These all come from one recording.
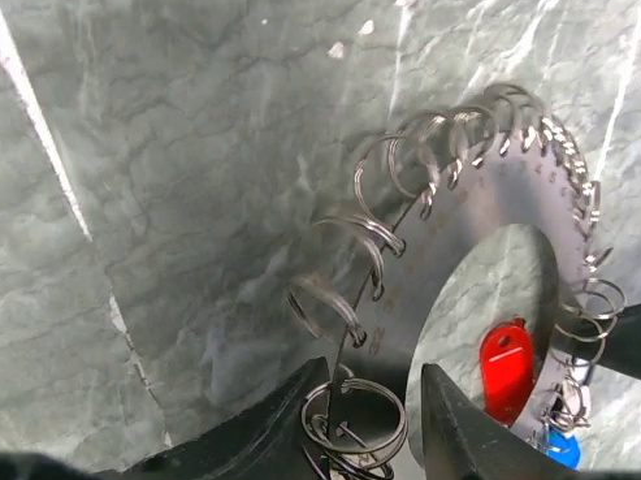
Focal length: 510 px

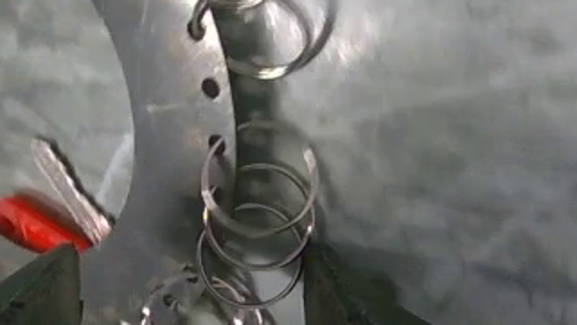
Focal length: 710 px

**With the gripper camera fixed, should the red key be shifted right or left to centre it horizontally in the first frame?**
left

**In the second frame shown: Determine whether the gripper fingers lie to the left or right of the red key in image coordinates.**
right

